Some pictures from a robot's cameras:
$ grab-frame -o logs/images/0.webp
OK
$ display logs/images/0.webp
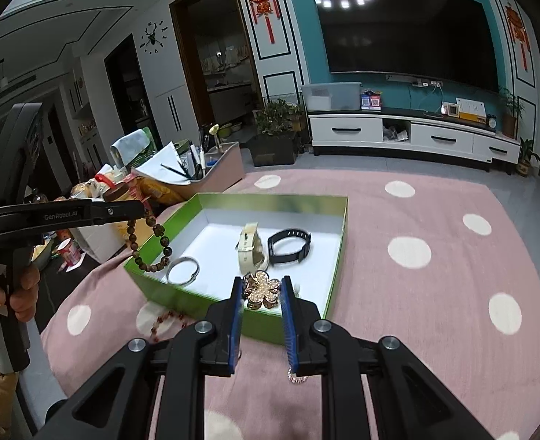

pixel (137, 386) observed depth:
4 cm.
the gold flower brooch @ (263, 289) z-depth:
13 cm.
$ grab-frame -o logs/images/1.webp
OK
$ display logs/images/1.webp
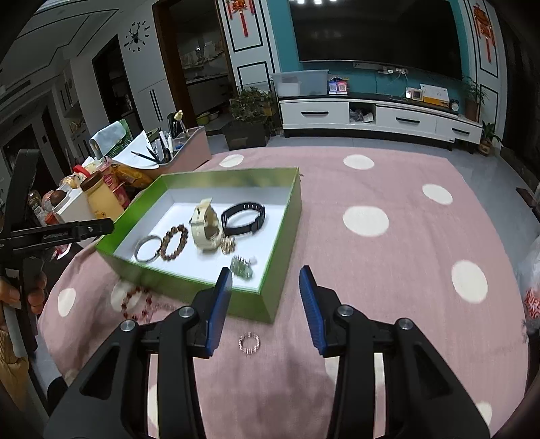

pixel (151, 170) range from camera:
48 cm.
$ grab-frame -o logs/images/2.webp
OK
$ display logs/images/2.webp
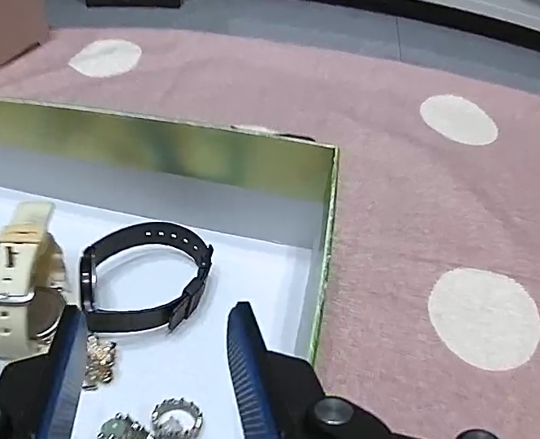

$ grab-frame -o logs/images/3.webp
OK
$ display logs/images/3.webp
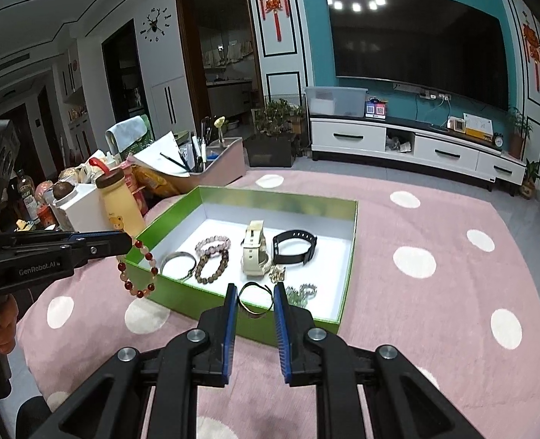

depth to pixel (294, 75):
185 cm.
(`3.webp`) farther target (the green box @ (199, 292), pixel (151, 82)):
Pixel (151, 82).
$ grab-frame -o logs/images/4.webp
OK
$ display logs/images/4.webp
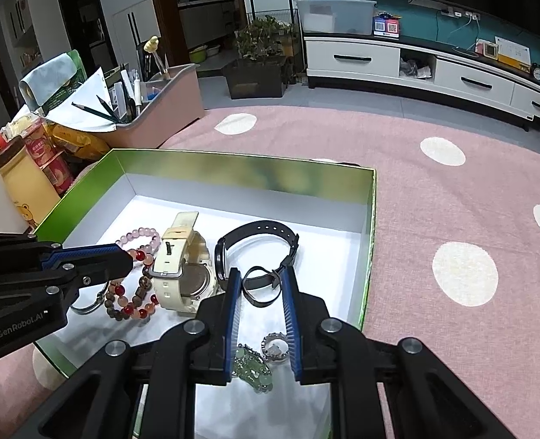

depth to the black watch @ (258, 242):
24 cm.
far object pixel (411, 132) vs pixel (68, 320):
Pixel (411, 132).
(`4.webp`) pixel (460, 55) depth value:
107 cm.
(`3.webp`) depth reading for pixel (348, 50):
151 cm.
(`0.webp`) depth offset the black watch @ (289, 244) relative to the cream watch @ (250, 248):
7 cm.
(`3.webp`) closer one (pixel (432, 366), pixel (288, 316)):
Pixel (288, 316).
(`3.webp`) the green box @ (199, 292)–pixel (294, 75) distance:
217 cm.
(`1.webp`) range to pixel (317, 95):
151 cm.
